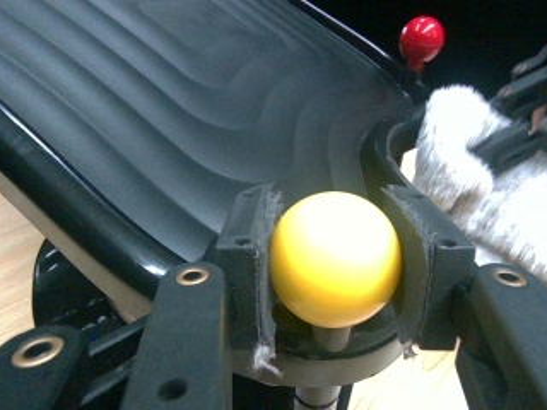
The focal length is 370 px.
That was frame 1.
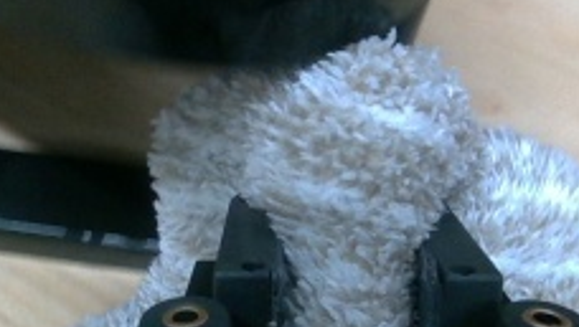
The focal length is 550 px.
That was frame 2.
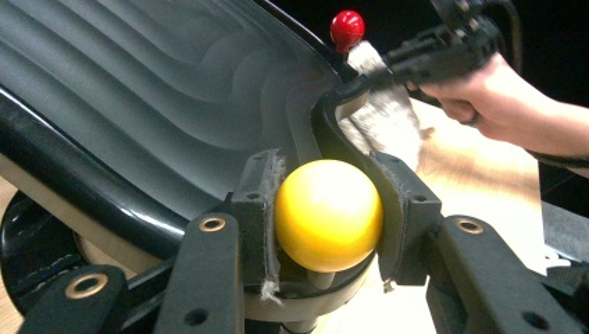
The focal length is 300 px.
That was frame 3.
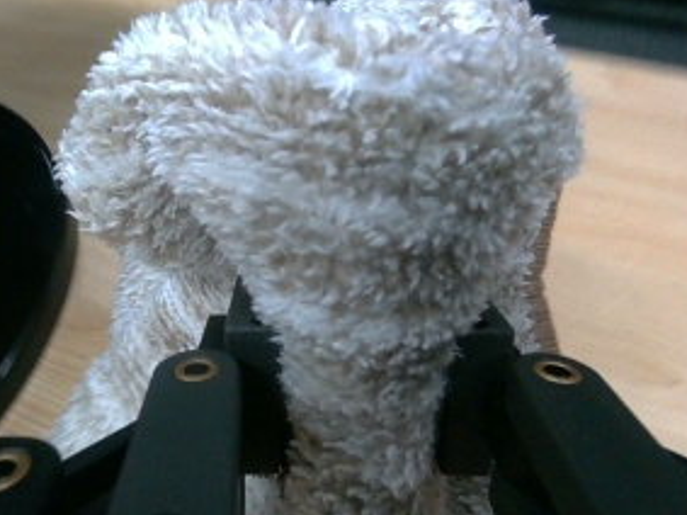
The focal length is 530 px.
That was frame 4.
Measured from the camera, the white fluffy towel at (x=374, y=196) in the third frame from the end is 9.0 cm away.
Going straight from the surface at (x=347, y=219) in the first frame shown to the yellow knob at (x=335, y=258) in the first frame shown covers 1.2 cm.
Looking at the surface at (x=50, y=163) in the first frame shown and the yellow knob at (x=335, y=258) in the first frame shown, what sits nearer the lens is the yellow knob at (x=335, y=258) in the first frame shown.
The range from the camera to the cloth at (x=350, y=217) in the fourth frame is 7.3 cm.
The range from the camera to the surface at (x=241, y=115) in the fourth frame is 7.5 cm.
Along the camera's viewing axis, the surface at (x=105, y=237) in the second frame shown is 15.2 cm out.
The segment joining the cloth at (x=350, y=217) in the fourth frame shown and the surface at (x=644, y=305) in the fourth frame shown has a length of 17.4 cm.
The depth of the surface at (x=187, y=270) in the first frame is 7.4 cm.
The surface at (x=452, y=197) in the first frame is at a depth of 19.3 cm.
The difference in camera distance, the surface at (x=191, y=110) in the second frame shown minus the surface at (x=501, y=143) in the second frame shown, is -3.4 cm.
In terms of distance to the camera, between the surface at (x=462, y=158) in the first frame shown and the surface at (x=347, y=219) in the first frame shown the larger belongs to the surface at (x=462, y=158) in the first frame shown.
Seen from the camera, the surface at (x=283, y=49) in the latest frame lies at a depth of 7.6 cm.
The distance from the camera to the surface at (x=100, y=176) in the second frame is 16.5 cm.
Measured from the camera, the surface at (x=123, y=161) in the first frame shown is 13.2 cm away.
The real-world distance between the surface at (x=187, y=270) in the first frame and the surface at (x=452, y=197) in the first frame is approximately 16.5 cm.
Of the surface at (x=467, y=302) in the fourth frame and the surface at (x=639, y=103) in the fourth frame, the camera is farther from the surface at (x=639, y=103) in the fourth frame.
